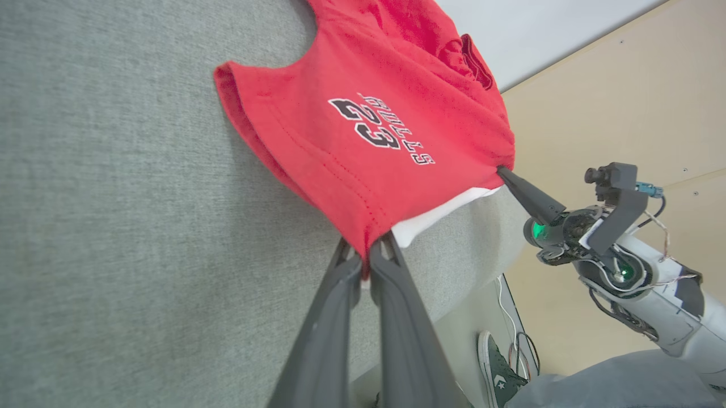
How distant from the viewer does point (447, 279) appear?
0.294m

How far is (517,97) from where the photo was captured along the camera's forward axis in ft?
2.987

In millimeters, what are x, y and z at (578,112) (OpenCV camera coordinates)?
(654, -318, 811)

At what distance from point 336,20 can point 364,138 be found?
0.142 metres

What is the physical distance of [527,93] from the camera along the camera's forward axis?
890 millimetres

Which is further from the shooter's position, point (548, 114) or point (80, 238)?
point (548, 114)

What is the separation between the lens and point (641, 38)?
69.6 centimetres

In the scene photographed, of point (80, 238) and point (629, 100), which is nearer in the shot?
point (80, 238)

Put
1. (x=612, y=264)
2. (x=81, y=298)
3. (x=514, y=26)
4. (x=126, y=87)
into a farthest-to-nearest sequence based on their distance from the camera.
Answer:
(x=514, y=26)
(x=612, y=264)
(x=126, y=87)
(x=81, y=298)

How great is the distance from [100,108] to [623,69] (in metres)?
1.113

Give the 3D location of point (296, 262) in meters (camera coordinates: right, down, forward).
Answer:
(-0.040, 0.027, 0.158)

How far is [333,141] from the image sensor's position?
0.132m

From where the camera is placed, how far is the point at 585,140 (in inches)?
32.01

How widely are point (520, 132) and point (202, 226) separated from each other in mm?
1033

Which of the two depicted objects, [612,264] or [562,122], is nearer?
[612,264]

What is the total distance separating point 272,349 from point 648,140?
42.02 inches

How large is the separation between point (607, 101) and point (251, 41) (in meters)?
1.009

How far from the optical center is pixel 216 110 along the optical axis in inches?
5.56

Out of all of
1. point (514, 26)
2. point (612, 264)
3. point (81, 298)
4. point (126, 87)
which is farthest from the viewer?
point (514, 26)

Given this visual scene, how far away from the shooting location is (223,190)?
13.5cm

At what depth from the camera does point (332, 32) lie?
20.9 cm

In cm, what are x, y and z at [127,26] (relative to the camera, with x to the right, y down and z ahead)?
(-11.0, -8.7, 11.7)

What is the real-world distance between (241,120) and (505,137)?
252 millimetres
